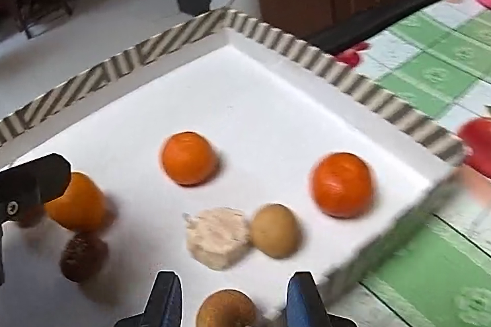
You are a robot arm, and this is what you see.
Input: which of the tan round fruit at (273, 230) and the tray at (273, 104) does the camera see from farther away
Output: tray
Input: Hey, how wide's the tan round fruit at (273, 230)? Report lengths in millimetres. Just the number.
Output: 25
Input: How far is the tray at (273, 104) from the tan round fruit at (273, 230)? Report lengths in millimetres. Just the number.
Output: 115
